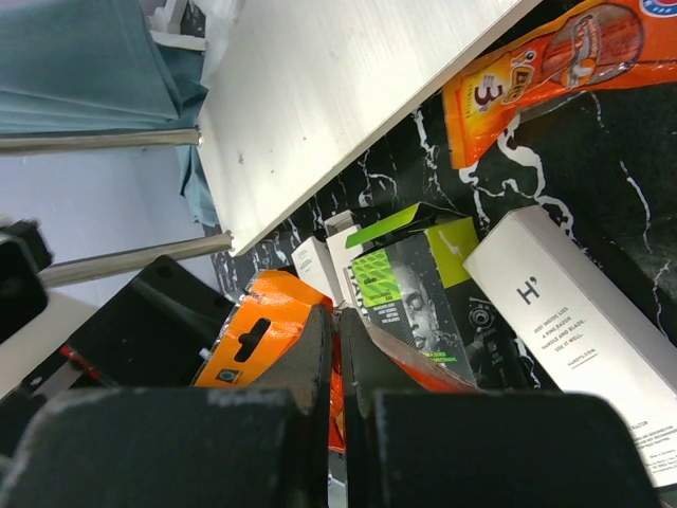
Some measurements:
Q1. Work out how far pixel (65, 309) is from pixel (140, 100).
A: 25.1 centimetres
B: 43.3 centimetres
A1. B: 43.3 centimetres

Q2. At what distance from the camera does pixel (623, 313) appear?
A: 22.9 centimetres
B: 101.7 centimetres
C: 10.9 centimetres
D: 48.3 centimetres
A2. A: 22.9 centimetres

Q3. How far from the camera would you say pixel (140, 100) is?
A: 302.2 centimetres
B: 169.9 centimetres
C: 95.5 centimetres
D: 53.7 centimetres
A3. D: 53.7 centimetres

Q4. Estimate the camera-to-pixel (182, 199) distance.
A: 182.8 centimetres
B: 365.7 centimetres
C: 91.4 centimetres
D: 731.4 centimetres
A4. C: 91.4 centimetres

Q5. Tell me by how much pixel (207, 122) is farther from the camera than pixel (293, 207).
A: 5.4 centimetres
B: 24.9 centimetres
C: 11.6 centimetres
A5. C: 11.6 centimetres

